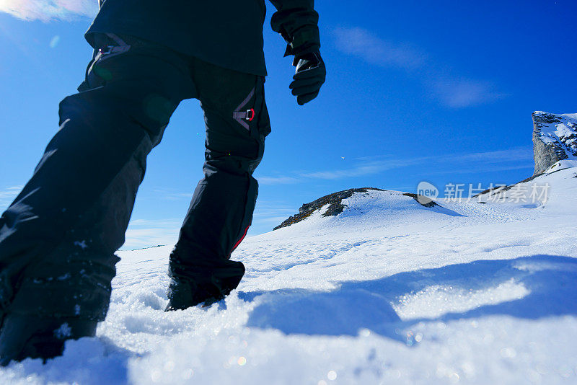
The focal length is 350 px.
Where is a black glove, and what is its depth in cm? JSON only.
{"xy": [308, 76], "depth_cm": 135.7}
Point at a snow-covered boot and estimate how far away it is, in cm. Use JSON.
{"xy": [190, 295], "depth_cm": 107.4}
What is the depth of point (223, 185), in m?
1.189
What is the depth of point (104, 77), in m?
0.931
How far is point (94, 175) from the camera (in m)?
0.787
